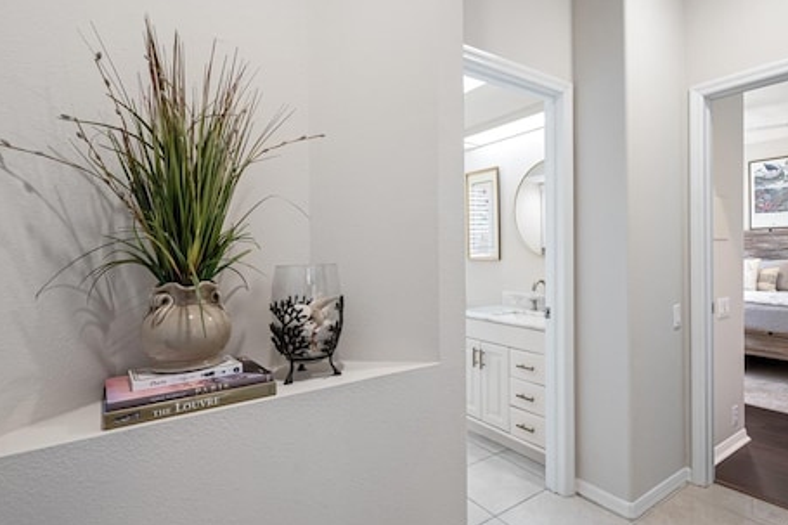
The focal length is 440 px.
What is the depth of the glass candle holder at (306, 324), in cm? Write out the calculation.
Edge pixels: (290, 264), (290, 383)
Real span ≈ 33.9 cm
Span in the image = 383 - 264 = 119 px
Distance from the camera = focal length × real span / span in the image = 440 × 33.9 / 119 = 125.3 cm
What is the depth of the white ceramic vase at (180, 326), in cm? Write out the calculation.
Edge pixels: (141, 326), (231, 326)
Real span ≈ 22.0 cm
Span in the image = 231 - 141 = 90 px
Distance from the camera = focal length × real span / span in the image = 440 × 22.0 / 90 = 107.6 cm
